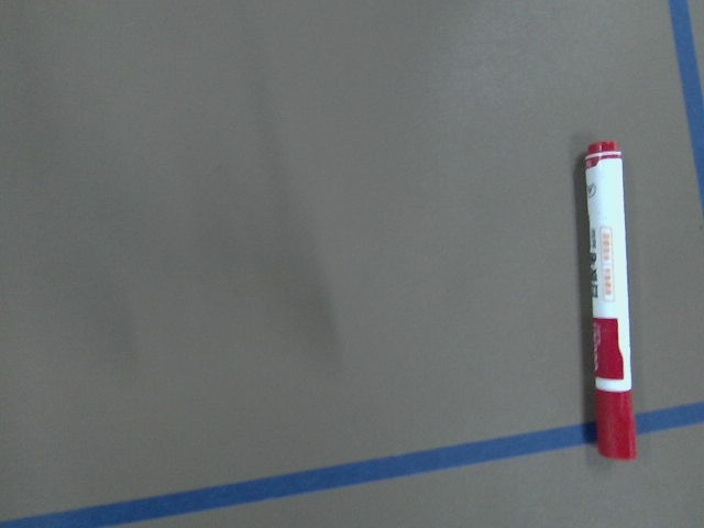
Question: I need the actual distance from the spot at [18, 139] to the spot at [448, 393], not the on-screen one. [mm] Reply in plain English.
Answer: The 3D distance between the spot at [18, 139] and the spot at [448, 393] comes to 228 millimeters.

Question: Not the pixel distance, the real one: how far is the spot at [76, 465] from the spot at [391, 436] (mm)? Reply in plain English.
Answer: Between the spot at [76, 465] and the spot at [391, 436], the distance is 143 millimeters.

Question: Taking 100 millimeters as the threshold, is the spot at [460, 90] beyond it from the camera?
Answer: Yes.

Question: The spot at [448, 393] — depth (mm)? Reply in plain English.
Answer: The camera sees the spot at [448, 393] at a depth of 239 millimeters.

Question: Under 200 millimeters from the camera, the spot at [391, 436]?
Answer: No.

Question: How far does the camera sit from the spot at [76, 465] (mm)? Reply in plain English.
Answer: Looking through the camera, the spot at [76, 465] is about 229 millimeters away.

